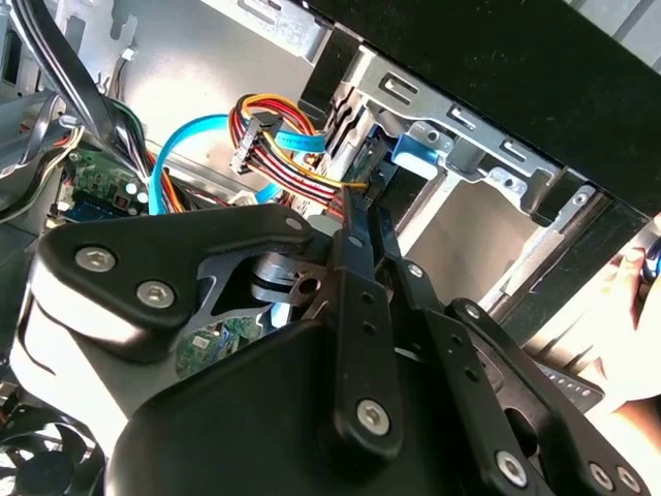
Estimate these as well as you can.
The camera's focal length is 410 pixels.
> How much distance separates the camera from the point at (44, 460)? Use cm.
31.4 cm.
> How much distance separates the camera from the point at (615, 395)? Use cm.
43.9 cm.
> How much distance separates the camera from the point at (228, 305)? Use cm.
11.0 cm.
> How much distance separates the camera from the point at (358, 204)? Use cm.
14.7 cm.
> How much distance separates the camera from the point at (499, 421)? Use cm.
7.5 cm.
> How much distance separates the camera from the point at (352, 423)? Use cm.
6.2 cm.
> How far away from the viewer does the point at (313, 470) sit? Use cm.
6.0 cm.
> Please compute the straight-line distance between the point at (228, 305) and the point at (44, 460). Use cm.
32.0 cm.
